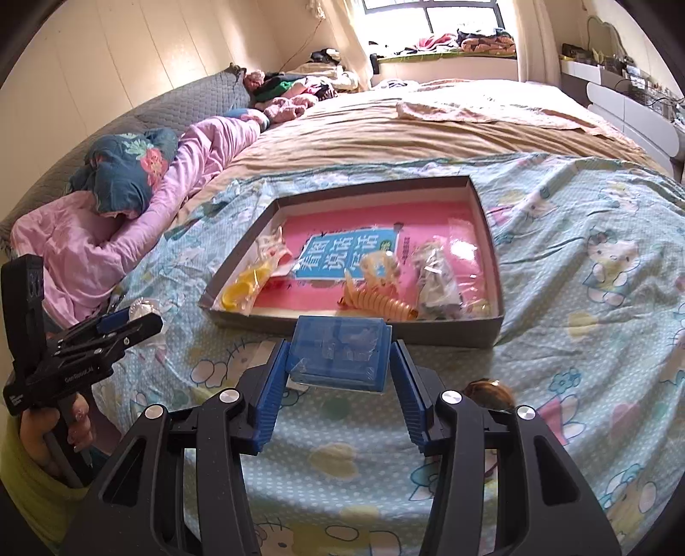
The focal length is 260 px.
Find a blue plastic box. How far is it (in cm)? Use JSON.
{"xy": [341, 353], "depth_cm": 10.4}
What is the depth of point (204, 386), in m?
0.227
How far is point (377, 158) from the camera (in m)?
0.505
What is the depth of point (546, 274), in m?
0.192
